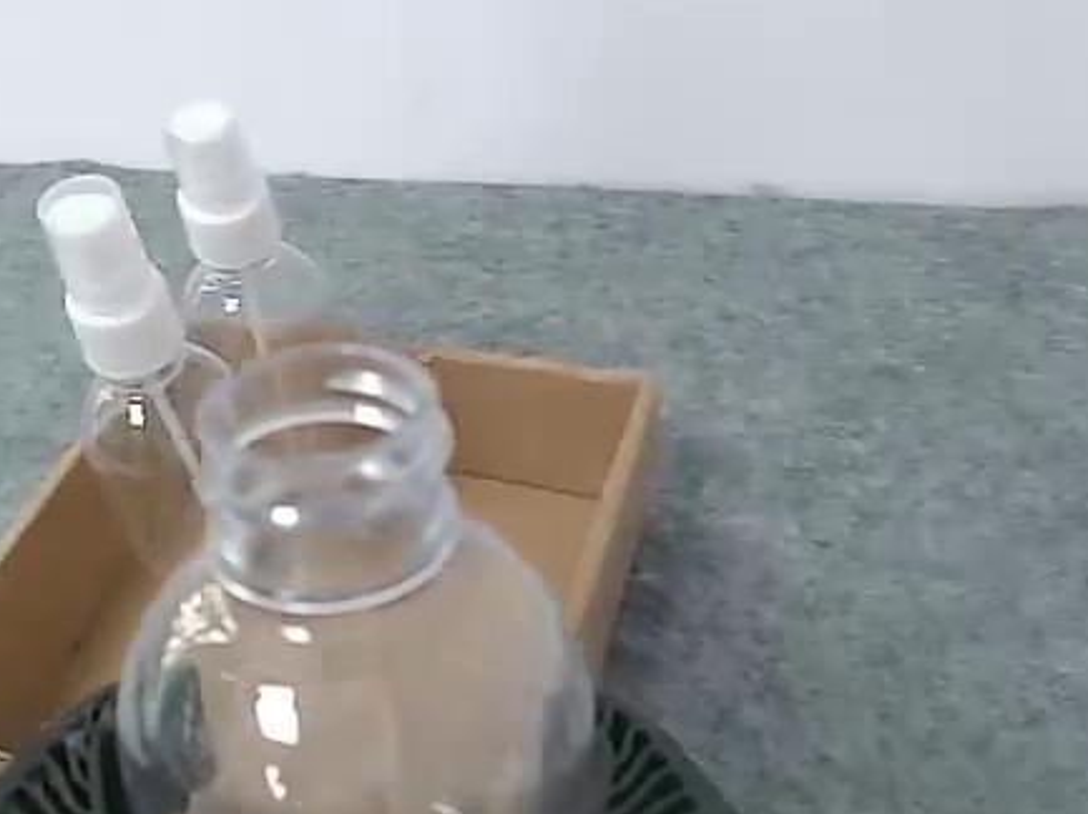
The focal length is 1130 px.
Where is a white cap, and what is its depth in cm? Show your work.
Position in the image: (124, 317)
Endpoints: (66, 178), (148, 375)
Size in the image = sqrt((148 - 66)**2 + (375 - 178)**2) = 213 px
Actual size ~ 4.5 cm
Depth = focal length * actual size / size in the image = 1130 * 4.5 / 213 = 23.9 cm
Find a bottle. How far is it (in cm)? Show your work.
Position in the image: (353, 704)
Endpoints: (119, 713), (591, 713)
Size in the image = 591 - 119 = 472 px
Actual size ~ 4.8 cm
Depth = focal length * actual size / size in the image = 1130 * 4.8 / 472 = 11.5 cm
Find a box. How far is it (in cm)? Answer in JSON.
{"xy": [554, 455], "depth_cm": 34.1}
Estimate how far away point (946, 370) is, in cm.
37.4
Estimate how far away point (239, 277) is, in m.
0.290
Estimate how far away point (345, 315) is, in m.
0.435
